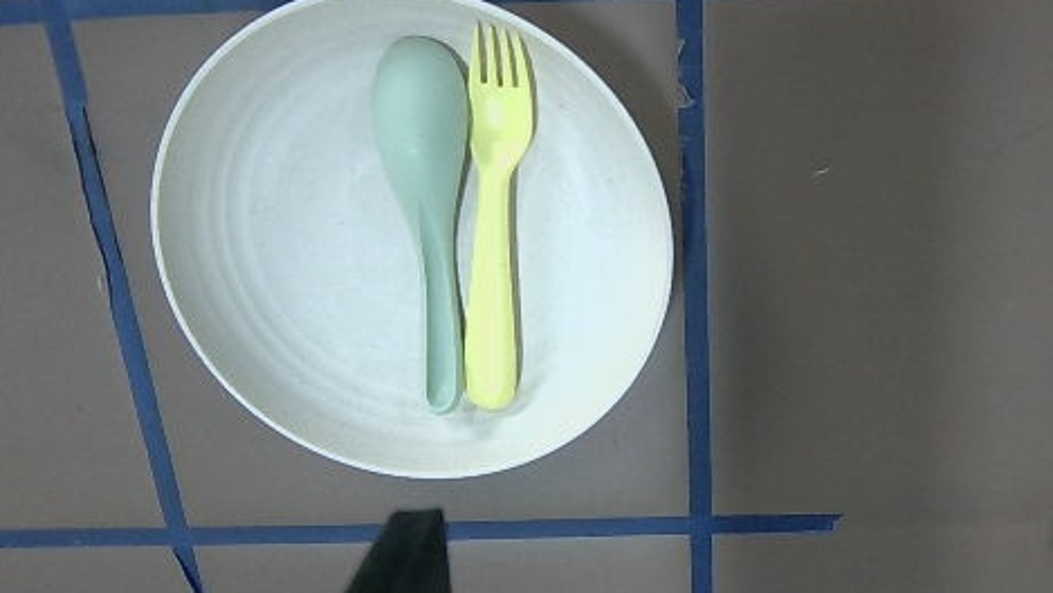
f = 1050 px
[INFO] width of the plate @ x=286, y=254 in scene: 20 cm
